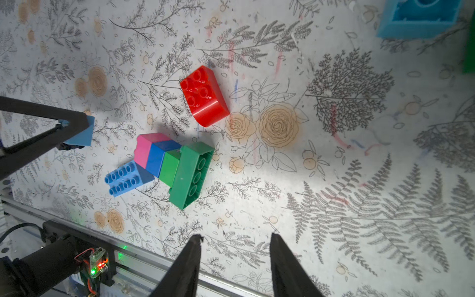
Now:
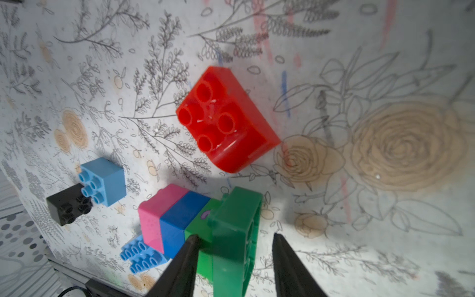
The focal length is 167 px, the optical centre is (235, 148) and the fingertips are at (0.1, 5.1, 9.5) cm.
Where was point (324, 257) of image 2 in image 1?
[240, 186]
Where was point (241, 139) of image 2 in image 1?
[212, 105]
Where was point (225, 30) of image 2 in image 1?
[214, 52]
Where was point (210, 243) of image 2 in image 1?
[178, 161]
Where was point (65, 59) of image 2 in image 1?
[112, 34]
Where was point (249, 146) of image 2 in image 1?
[213, 109]
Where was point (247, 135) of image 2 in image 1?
[213, 102]
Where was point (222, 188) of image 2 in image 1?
[193, 138]
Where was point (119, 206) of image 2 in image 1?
[111, 146]
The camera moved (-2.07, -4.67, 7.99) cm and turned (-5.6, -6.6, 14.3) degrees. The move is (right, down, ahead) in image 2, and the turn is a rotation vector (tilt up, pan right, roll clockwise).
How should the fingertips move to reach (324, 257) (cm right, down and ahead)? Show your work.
In image 1: (240, 186)
Lens distortion: small
Without the rotation = (240, 186) rotated by (5.6, 6.6, -14.3) degrees = (266, 165)
Parallax in y = 165 - 257 = -92 px
Pixels from centre = 165 - 148 = 17 px
Depth = (focal length * move down - pixels from centre * move ahead) / parallax = (167 * (-4.67) - 17 * 7.99) / (-92) = (-779.89 - 135.83) / (-92) = -915.72 / (-92) = 10.0 cm
Right of the camera ~ 5.4 cm
Down from the camera ~ 6.1 cm
From the fingertips = (right, down, depth) - fingertips = (5.4, 6.1, 10.0) - (0.1, 5.1, 9.5) = (5.3, 1.0, 0.5) cm
Between the fingers? no
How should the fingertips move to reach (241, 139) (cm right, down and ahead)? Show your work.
In image 1: (212, 105)
Lens distortion: small, but non-square pixels can throw off triangulation
Estimated depth ~ 7.9 cm
Right of the camera = (x - centre x) * depth / focal length = (241 - 235) * 7.9 / 167 = 0.3 cm
Down from the camera = (y - centre y) * depth / focal length = (139 - 148) * 7.9 / 167 = -0.4 cm
From the fingertips = (right, down, depth) - fingertips = (0.3, -0.4, 7.9) - (0.1, 5.1, 9.5) = (0.2, -5.5, -1.6) cm
Between the fingers? no
